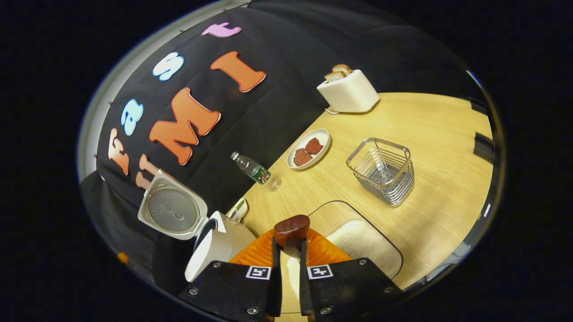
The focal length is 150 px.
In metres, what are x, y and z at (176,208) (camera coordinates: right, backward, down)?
(-0.365, -0.336, 0.164)

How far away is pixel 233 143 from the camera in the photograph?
0.663 m

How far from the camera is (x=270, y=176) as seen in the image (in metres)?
0.510

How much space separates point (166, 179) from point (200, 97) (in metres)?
0.470

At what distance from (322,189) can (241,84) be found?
0.628 m

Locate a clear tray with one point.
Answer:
[394, 255]

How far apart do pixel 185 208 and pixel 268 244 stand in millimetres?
421

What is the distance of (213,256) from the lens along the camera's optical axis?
0.181 m

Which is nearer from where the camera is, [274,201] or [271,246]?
[271,246]

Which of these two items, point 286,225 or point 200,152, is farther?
point 200,152

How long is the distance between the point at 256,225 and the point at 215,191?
0.420 meters

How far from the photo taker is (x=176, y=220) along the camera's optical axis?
334 mm

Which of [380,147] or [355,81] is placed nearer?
[380,147]

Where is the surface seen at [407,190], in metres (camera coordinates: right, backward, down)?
(0.204, -0.175, 0.050)

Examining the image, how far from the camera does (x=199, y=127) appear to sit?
0.575 meters

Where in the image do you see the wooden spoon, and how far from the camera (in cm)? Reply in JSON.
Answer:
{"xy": [292, 230], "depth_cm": 10.0}

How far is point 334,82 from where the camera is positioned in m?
0.374

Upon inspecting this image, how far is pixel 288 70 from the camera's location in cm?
57.9

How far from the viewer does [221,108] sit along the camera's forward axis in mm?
577
